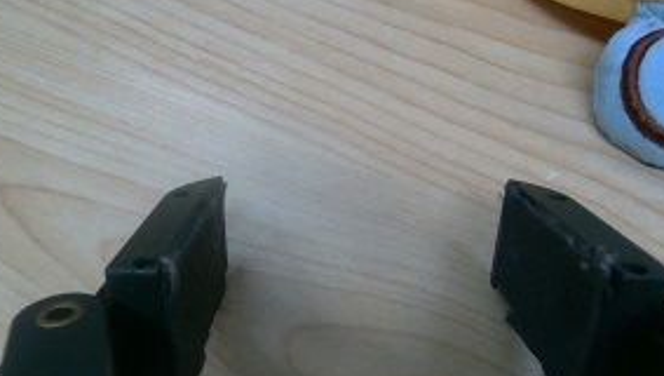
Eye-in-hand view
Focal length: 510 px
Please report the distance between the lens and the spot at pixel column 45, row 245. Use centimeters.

11.0 centimeters.

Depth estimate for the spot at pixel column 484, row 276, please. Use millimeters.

110 millimeters.

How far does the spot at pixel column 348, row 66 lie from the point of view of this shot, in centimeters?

13.9 centimeters.

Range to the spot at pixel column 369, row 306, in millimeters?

105 millimeters.

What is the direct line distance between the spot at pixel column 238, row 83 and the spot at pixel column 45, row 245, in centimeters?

6.1 centimeters.

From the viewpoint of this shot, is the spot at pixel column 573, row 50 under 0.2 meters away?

Yes.

